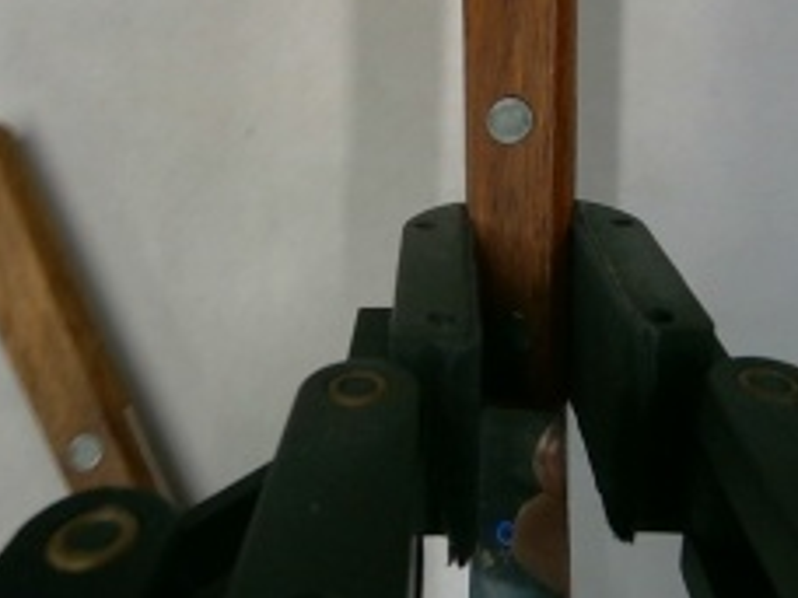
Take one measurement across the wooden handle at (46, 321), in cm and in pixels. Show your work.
True span ≈ 1.6 cm
Edge pixels: (1, 342), (87, 303)
Span in pixels = √((87 − 1)² + (342 − 303)²) = 94 px
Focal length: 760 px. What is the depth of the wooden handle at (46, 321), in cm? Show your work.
Depth = focal length × true span / span in pixels = 760 × 1.6 / 94 = 12.9 cm
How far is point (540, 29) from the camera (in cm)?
8.3
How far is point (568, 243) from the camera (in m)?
0.088
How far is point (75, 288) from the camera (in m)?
0.136
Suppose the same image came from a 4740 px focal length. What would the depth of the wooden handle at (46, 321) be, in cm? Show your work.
Depth = focal length × true span / span in pixels = 4740 × 1.6 / 94 = 80.7 cm
